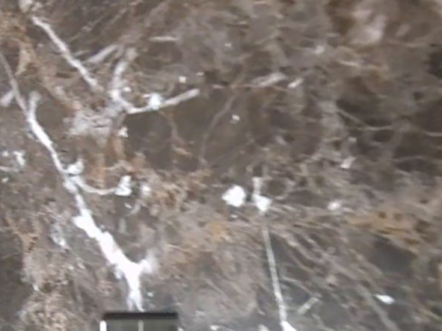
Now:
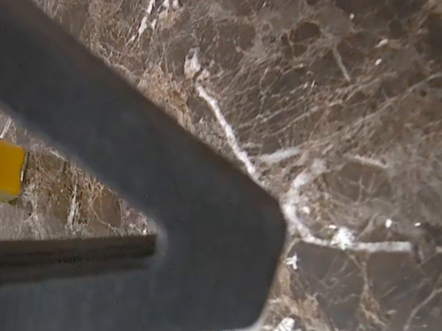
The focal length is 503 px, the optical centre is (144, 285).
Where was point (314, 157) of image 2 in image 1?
[127, 47]
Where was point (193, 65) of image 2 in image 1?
[26, 0]
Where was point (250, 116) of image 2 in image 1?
[77, 29]
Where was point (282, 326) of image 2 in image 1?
[122, 184]
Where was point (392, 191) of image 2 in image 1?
[181, 55]
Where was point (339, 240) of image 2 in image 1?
[152, 103]
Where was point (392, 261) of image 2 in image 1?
[188, 105]
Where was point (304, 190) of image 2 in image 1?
[124, 74]
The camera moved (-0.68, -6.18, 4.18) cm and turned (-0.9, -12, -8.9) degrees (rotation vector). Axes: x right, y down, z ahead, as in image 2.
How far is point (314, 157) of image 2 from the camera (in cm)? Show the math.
Same point in image 1: (127, 47)
Lens distortion: small, but non-square pixels can throw off triangulation
Depth by eye ~ 19.8 cm
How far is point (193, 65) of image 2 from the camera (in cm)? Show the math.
Same point in image 1: (26, 0)
Lens distortion: small, but non-square pixels can throw off triangulation
Depth by eye ~ 27.0 cm
